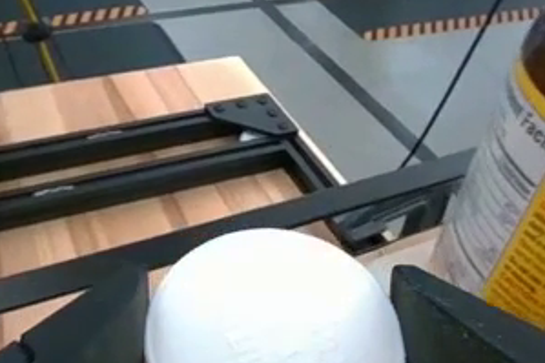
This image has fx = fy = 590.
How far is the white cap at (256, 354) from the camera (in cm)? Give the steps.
Physical span ≈ 4.3 cm
Opposite edges: (146, 354), (403, 354)
Apparent span = 403 - 146 = 257 px
Distance from the camera = focal length × physical span / apparent span = 590 × 4.3 / 257 = 9.9 cm
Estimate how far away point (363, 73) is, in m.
2.397
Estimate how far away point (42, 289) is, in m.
0.152
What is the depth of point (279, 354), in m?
0.096
